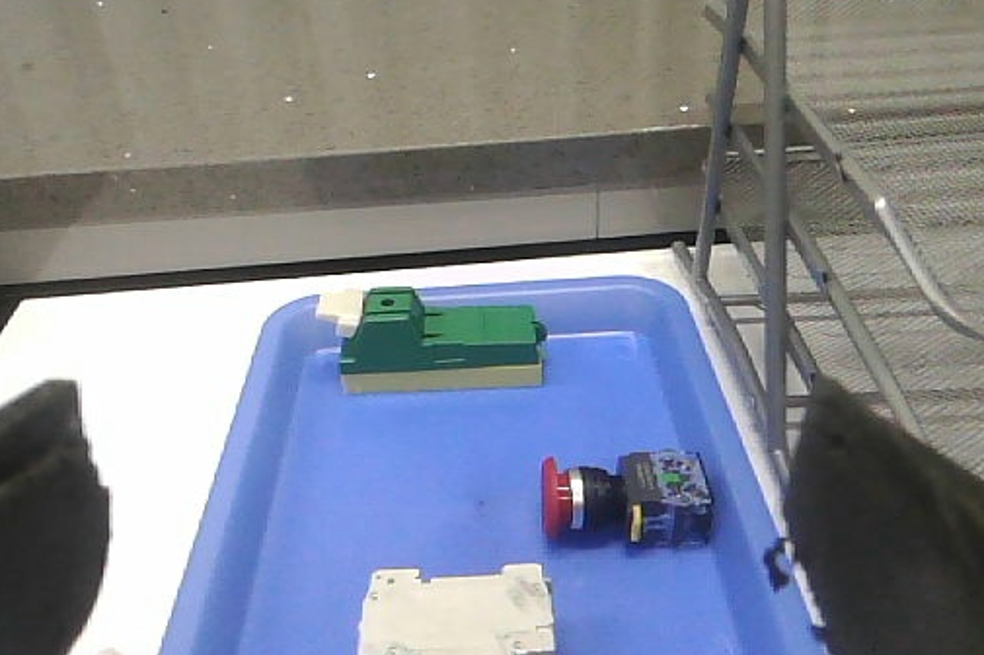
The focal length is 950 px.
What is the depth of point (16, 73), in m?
0.835
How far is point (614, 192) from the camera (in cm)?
66.4
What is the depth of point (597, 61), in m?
0.764
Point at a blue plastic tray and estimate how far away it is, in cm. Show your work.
Location: (681, 652)
Endpoints: (205, 514), (768, 514)
Size in pixels = 768 - 205 = 563 px
Real size ≈ 25.4 cm
Distance = focal length * real size / size in pixels = 950 * 25.4 / 563 = 42.9 cm
